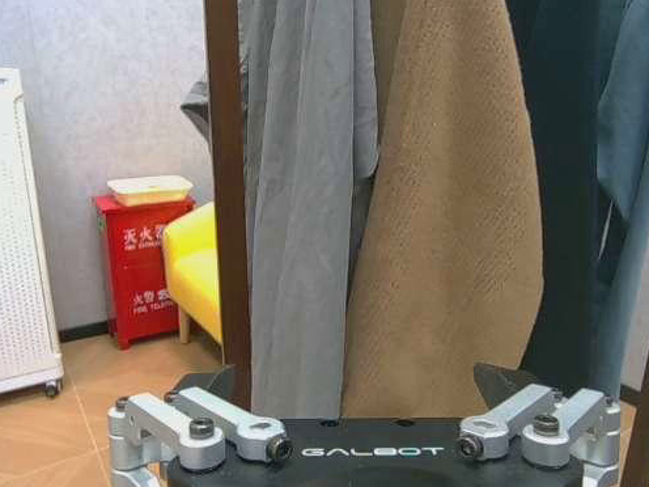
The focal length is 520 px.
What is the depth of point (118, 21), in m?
1.665
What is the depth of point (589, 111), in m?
0.425
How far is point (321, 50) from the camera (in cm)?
35.5
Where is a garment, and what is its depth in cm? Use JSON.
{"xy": [448, 280], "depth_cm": 41.1}
